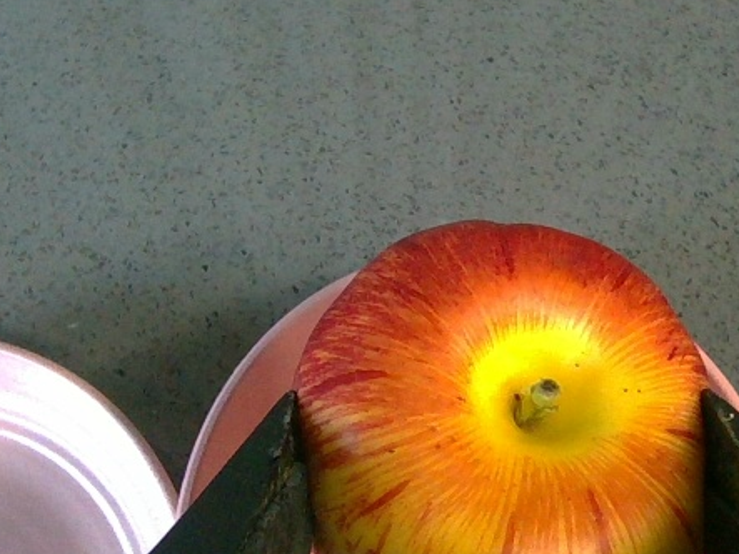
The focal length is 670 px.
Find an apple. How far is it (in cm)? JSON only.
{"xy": [502, 381], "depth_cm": 9.0}
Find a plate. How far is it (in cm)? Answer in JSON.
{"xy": [32, 494], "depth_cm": 18.7}
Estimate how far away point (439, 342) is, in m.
0.091
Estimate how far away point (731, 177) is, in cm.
26.9
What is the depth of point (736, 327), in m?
0.233
